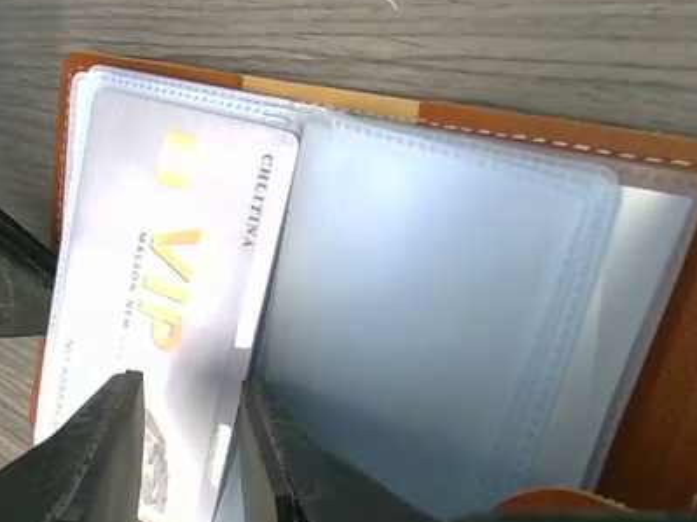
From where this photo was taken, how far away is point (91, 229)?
16.3 centimeters

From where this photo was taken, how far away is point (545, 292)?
11.3 centimeters

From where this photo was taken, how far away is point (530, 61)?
12.7 centimeters

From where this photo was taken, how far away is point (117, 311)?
15.9 centimeters

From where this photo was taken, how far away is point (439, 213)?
12.2 centimeters

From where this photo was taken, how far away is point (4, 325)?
16.9 centimeters

